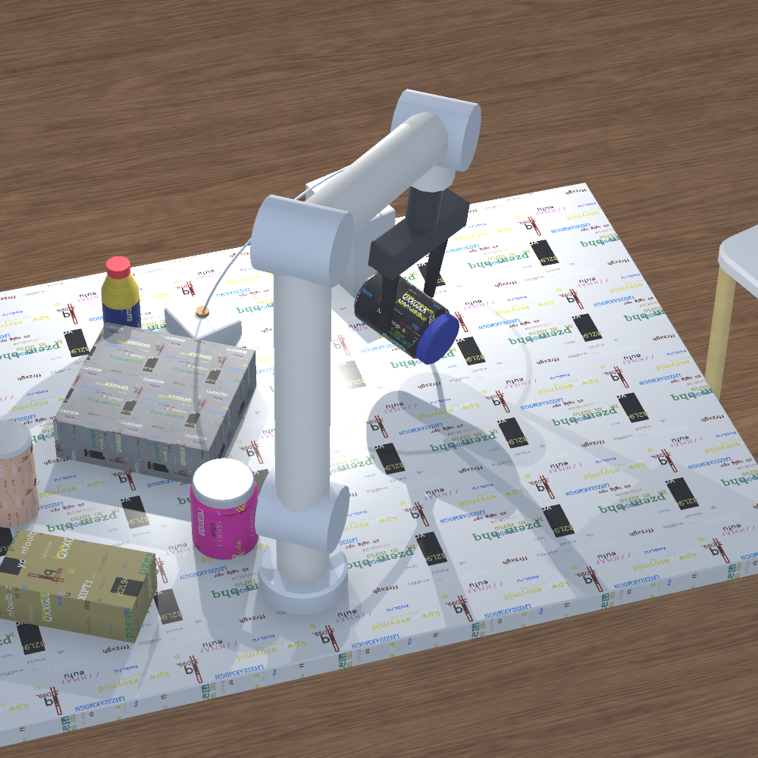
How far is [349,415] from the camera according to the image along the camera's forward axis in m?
3.196

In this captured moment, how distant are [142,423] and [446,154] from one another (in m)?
0.510

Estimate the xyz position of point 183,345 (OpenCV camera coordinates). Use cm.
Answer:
(-24.6, -4.2, 319.6)

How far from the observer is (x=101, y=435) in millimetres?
3085

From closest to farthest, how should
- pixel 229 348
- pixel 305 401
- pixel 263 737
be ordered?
1. pixel 305 401
2. pixel 229 348
3. pixel 263 737

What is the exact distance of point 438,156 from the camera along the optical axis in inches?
113.71

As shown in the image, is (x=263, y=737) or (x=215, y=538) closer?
(x=215, y=538)

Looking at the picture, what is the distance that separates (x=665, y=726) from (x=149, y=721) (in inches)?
29.77

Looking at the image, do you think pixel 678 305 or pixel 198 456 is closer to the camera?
pixel 198 456

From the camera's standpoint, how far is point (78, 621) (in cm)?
290.3

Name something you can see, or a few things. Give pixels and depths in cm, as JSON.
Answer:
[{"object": "bottle", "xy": [120, 294], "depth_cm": 320.3}, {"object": "box", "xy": [76, 585], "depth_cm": 289.3}]

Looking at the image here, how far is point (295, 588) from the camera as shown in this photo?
2926 millimetres

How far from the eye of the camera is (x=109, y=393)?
3.128 meters

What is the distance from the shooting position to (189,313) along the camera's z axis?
10.806ft

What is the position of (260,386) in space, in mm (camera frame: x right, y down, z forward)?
(-151, 9, 3234)

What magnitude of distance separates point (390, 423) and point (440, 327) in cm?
14.5

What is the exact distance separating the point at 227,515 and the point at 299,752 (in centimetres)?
83.7

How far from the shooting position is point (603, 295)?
3377mm
